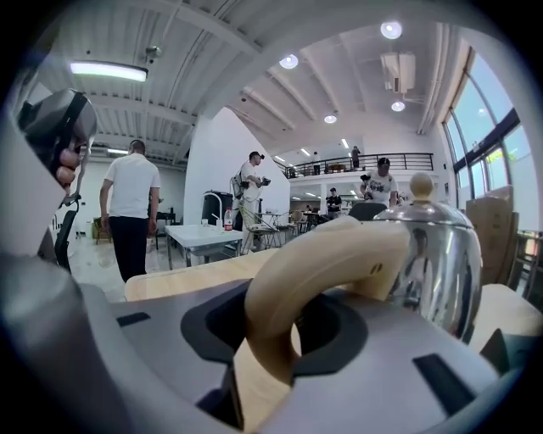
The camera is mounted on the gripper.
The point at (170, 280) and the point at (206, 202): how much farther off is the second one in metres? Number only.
2.0
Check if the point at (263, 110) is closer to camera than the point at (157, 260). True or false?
false
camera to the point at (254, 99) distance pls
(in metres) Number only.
4.3
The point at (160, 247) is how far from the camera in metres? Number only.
2.5
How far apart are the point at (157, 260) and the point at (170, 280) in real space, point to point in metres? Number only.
2.5
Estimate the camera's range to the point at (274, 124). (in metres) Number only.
6.0
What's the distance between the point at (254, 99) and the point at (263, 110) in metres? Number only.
0.8
